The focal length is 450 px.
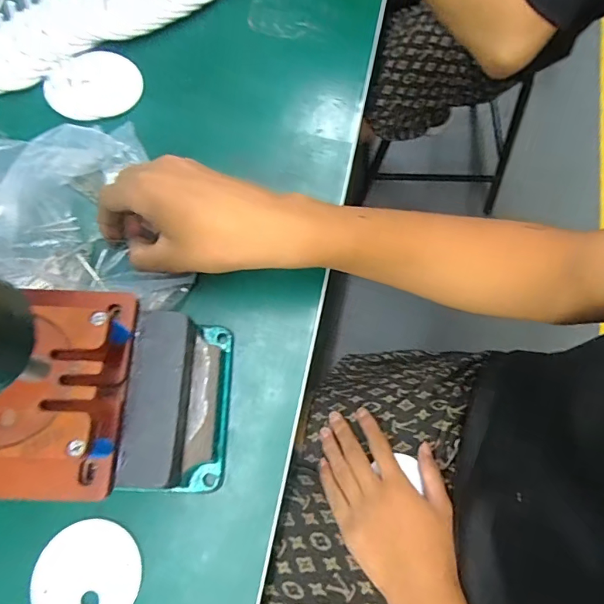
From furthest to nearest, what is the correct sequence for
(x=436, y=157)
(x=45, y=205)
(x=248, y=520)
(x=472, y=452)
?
1. (x=436, y=157)
2. (x=472, y=452)
3. (x=45, y=205)
4. (x=248, y=520)

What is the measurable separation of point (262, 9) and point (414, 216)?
255 millimetres

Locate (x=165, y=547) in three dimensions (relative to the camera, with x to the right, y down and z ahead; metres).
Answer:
(-0.086, 0.154, 0.286)

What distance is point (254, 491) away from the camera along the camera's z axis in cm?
29.9

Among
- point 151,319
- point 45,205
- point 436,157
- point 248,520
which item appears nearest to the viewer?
point 151,319

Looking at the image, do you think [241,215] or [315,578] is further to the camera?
[315,578]

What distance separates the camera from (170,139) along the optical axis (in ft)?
1.25

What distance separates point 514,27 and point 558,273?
252 millimetres

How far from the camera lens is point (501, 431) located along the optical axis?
1.246 ft

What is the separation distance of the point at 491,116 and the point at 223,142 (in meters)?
0.86

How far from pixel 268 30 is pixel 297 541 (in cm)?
45.6

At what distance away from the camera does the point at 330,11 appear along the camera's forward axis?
0.43m

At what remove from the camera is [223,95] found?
1.300 feet

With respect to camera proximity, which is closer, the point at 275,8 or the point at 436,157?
the point at 275,8

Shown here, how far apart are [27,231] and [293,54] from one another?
0.890 ft

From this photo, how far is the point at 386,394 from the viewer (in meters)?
0.47

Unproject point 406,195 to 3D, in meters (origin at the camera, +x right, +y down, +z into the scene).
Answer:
(0.292, -0.297, 1.269)

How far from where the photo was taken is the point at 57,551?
279mm

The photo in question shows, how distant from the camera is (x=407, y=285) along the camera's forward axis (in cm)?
33.3

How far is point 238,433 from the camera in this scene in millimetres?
309

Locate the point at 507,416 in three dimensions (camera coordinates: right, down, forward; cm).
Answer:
(17.2, 9.6, 38.1)

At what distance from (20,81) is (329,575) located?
49.5 cm

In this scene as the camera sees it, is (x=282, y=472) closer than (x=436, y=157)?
Yes
